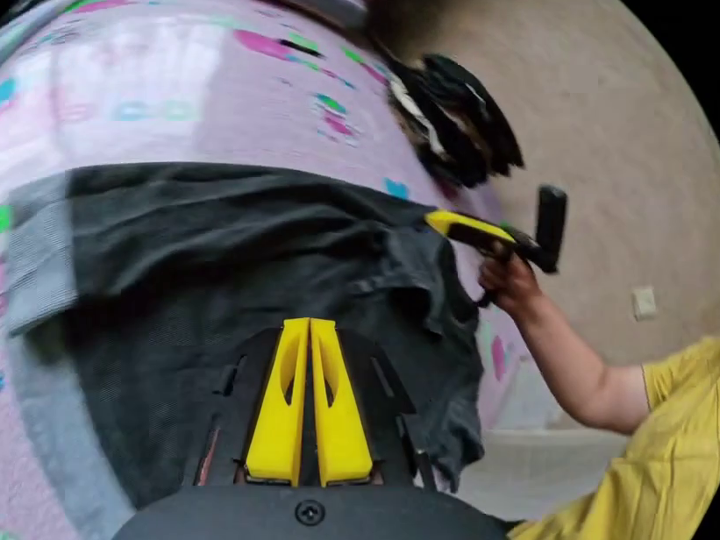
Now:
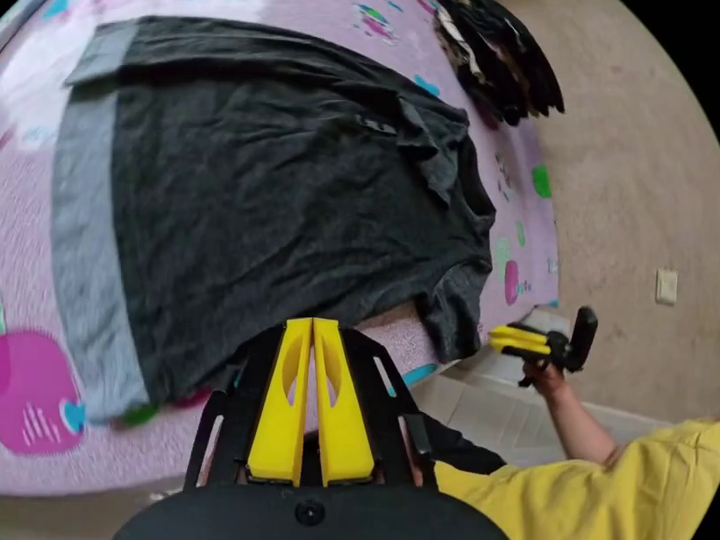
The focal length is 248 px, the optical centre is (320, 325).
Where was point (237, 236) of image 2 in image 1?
hidden
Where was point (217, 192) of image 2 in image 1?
hidden
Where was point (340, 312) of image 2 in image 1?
hidden
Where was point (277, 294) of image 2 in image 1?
hidden
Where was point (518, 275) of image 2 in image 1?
[503, 345]
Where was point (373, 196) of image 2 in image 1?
hidden
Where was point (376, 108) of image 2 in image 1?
[366, 257]
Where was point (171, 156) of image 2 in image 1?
[153, 427]
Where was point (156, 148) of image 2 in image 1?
[131, 420]
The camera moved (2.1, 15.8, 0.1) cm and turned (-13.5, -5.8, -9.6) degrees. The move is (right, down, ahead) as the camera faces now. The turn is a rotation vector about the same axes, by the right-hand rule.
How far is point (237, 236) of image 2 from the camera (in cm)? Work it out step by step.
Match in image 1: hidden, so can't triangulate
Depth ≈ 19.8 cm
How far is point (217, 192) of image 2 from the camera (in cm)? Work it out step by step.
Match in image 1: hidden, so can't triangulate
Depth ≈ 18.4 cm
